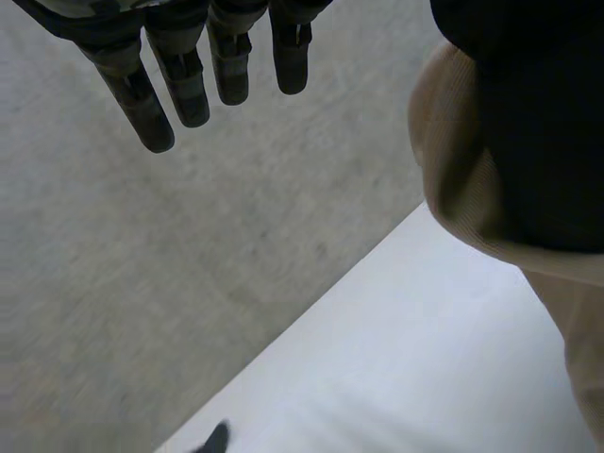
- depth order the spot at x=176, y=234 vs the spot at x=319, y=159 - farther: the spot at x=319, y=159
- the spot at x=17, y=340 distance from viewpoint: 53 cm
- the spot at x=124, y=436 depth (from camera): 57 cm
